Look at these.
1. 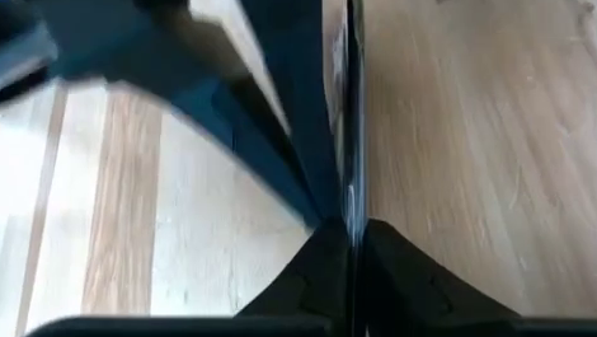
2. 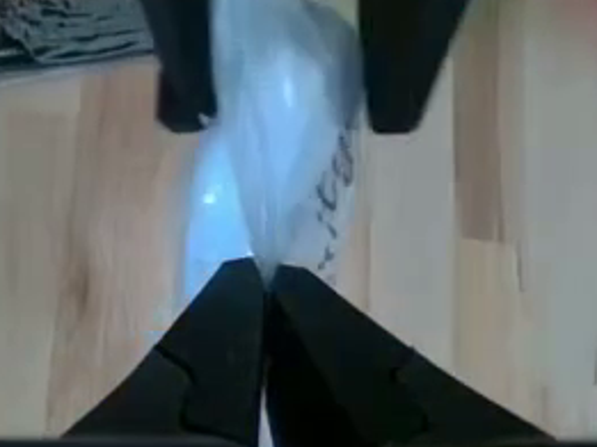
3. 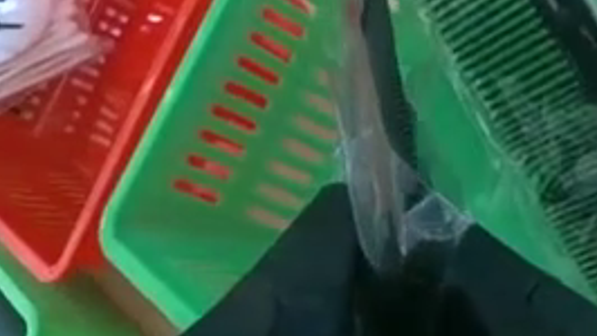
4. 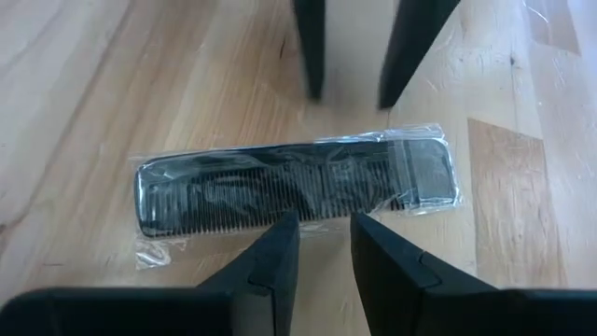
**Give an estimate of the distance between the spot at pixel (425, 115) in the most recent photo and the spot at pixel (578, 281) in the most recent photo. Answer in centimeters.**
10.0

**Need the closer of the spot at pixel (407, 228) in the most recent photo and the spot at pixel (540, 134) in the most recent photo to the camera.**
spot at pixel (407, 228) in the most recent photo

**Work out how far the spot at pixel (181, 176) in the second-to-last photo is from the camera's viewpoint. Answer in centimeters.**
18.8

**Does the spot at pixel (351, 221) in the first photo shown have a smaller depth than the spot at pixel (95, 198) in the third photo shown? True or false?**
True

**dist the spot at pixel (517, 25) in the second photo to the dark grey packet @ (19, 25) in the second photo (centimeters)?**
24.8

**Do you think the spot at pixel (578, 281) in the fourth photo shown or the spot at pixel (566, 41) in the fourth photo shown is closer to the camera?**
spot at pixel (578, 281) in the fourth photo shown

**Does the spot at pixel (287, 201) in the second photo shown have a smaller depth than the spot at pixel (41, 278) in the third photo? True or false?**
True

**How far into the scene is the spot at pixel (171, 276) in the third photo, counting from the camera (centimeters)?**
17.1

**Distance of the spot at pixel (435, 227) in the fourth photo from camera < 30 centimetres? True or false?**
True

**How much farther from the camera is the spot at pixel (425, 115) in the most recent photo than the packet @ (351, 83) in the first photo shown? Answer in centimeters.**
2.9

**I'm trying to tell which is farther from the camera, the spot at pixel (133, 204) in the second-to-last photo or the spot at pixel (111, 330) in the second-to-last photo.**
spot at pixel (111, 330) in the second-to-last photo

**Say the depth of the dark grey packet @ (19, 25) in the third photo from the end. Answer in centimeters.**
25.9

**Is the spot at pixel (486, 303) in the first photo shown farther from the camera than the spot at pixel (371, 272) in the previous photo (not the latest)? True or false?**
False

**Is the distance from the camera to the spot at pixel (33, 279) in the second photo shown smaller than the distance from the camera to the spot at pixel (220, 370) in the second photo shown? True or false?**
False

